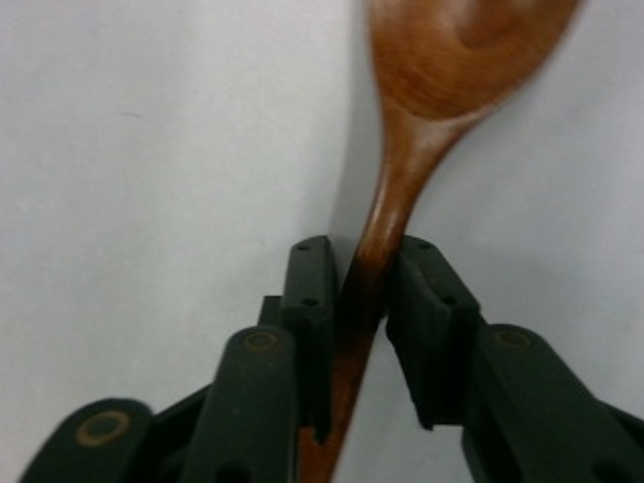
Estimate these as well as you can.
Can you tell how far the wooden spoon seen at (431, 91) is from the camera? Roughly 3.2 inches.
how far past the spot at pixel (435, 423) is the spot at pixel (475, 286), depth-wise by 1.4 inches
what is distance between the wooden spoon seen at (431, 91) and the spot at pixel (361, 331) About 2.0 inches.
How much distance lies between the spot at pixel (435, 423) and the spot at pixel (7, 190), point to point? The distance is about 4.3 inches.
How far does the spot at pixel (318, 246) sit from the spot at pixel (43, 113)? Straight line: 2.8 inches.
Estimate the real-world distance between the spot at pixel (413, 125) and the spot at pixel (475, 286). Close to 1.9 inches.
